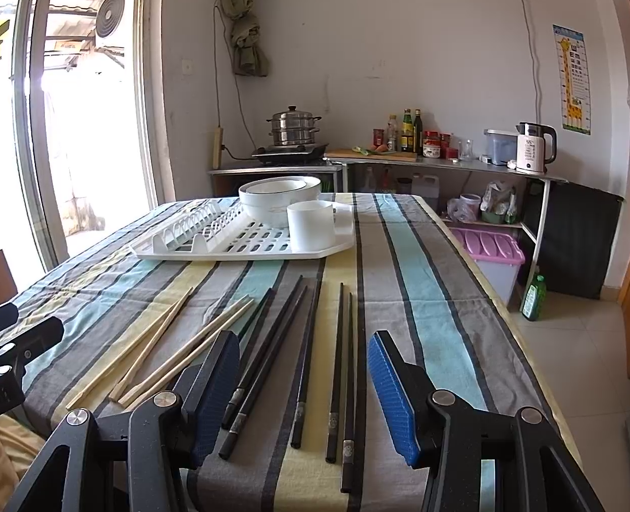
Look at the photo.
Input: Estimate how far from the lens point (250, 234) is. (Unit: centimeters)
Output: 55 centimeters
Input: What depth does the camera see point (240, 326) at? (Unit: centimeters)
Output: 31 centimeters
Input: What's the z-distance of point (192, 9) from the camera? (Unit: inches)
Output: 46 inches
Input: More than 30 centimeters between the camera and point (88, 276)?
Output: Yes
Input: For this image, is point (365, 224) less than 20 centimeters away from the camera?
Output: No
